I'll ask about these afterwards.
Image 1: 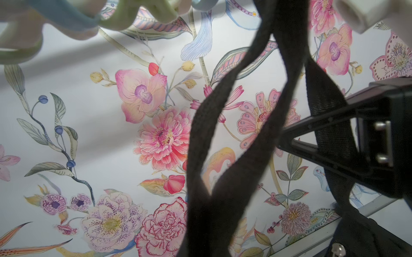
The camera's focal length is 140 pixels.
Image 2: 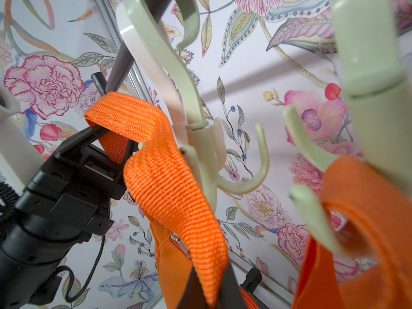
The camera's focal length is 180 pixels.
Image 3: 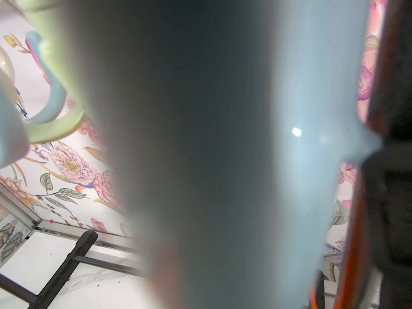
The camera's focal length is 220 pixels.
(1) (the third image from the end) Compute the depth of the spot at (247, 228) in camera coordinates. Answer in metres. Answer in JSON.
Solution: {"estimate_m": 0.340}
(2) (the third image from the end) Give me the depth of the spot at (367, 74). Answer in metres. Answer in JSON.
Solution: {"estimate_m": 0.332}
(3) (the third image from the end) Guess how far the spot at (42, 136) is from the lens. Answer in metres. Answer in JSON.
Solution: {"estimate_m": 0.228}
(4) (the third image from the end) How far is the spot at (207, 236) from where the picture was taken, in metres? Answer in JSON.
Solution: {"estimate_m": 0.068}
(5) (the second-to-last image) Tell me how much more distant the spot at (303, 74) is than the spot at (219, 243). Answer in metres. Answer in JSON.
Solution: {"estimate_m": 0.160}
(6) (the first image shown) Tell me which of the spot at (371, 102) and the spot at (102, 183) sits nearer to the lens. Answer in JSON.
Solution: {"estimate": "spot at (371, 102)"}
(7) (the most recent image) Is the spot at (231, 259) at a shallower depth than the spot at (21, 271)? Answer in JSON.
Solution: {"estimate": true}
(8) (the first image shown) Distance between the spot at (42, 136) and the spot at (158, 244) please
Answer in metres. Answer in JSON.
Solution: {"estimate_m": 0.277}
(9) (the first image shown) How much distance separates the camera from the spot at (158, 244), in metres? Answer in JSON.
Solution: {"estimate_m": 0.300}
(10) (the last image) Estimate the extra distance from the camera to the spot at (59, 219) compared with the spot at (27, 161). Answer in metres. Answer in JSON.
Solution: {"estimate_m": 0.169}
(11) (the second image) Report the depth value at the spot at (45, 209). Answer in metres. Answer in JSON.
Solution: {"estimate_m": 0.128}
